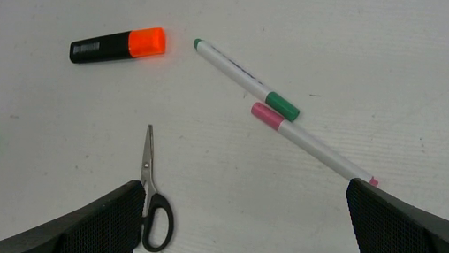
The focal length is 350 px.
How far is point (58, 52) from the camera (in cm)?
37.7
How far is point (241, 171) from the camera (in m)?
0.31
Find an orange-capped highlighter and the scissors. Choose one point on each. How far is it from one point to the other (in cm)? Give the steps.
Orange-capped highlighter: pixel (138, 43), depth ≈ 33.7 cm
Scissors: pixel (156, 201), depth ≈ 31.7 cm
Offset in the image plane ≈ 15.1 cm
Depth offset = 33.7 - 31.7 = 2.0 cm
Straight-line distance = √(offset in the image plane² + depth offset²) = √(15.1² + 2.0²) = 15.2 cm
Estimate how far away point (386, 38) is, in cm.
30.1
